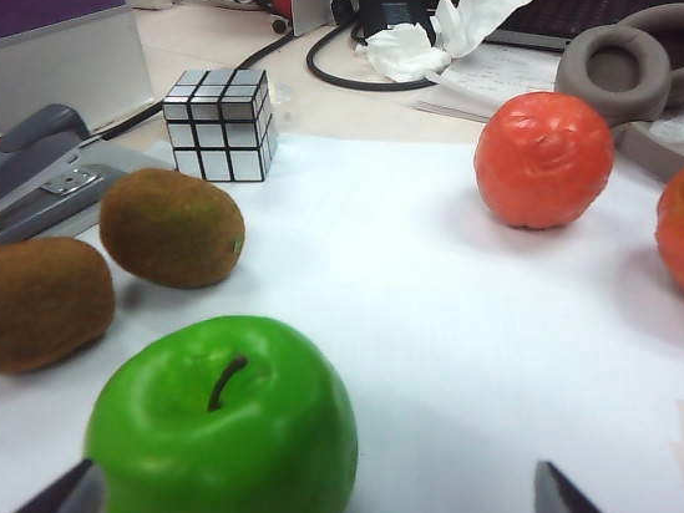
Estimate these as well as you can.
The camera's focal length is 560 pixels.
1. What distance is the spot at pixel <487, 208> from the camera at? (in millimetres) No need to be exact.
351 millimetres
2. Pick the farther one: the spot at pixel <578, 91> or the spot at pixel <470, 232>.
the spot at pixel <578, 91>
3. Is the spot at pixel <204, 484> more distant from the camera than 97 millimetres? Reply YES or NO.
YES
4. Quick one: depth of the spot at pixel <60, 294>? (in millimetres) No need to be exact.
248 millimetres
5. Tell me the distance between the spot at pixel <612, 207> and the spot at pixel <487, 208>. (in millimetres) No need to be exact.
78 millimetres
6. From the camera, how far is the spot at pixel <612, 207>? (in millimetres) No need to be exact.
347 millimetres
